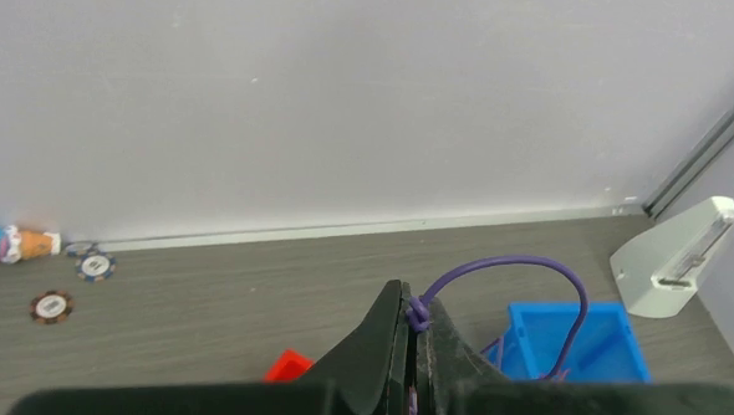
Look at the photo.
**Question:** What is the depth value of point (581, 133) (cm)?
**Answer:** 73.7 cm

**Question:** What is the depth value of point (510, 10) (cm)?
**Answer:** 55.7 cm

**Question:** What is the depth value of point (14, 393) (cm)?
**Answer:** 54.7 cm

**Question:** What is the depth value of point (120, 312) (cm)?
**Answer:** 61.9 cm

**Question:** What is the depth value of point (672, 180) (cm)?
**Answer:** 87.9 cm

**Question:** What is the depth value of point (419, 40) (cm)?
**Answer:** 56.0 cm

